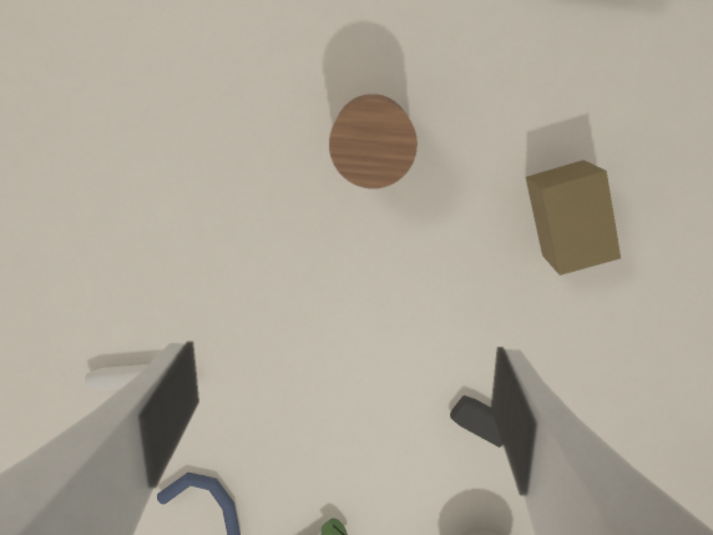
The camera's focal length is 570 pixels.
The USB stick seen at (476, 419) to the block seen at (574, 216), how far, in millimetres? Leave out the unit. 111
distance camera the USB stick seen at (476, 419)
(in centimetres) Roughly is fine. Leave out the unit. 28
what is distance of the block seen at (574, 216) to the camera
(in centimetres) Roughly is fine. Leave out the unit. 22
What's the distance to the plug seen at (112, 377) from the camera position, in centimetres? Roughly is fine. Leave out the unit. 27
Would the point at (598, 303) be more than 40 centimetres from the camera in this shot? no
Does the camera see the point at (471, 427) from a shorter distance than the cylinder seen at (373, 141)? no
